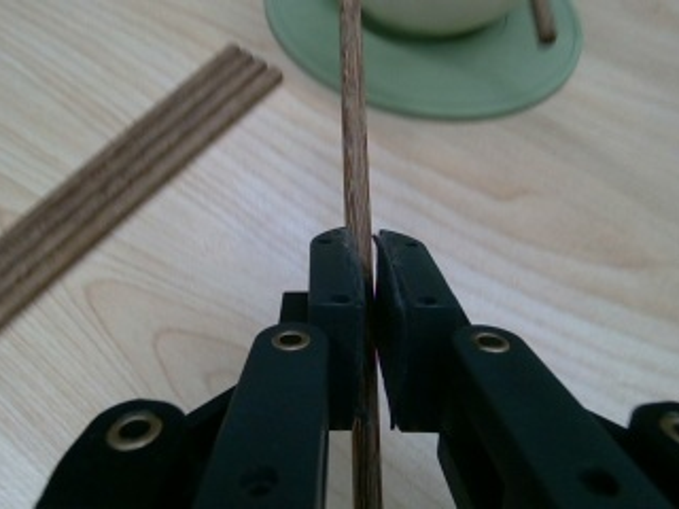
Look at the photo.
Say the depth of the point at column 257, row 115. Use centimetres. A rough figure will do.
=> Roughly 19 cm
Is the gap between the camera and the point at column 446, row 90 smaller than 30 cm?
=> Yes
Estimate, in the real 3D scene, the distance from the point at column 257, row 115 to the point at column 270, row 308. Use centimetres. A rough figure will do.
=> Roughly 9 cm
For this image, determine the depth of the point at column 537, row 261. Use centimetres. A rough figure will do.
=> Roughly 17 cm
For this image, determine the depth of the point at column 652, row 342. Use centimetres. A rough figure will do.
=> Roughly 16 cm
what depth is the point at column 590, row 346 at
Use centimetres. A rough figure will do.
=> Roughly 16 cm
